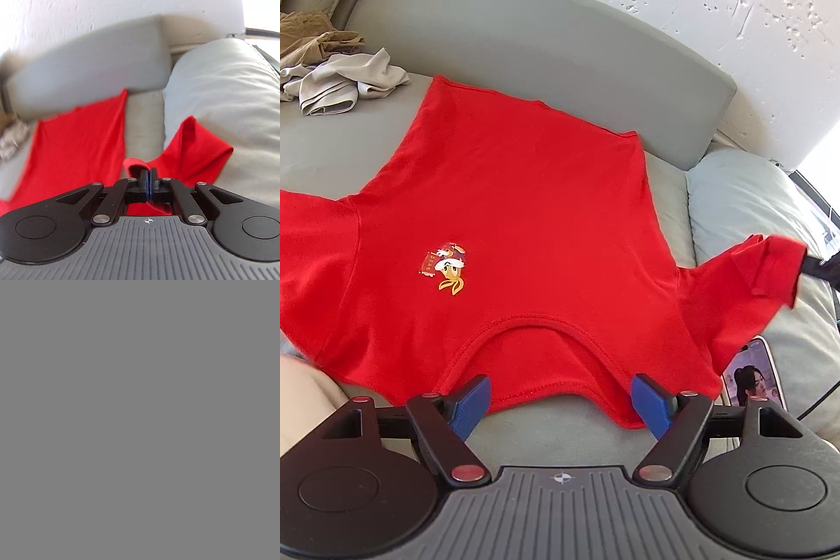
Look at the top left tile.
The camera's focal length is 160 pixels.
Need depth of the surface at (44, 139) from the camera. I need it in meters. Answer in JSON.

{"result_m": 0.50}

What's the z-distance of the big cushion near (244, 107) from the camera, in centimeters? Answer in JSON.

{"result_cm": 23}

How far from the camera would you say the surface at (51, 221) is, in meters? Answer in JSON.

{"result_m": 0.05}

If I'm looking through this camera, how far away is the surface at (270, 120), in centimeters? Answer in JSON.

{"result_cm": 20}

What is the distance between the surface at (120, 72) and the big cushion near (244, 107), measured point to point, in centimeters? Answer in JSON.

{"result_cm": 41}

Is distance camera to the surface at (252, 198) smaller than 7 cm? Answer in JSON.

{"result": false}

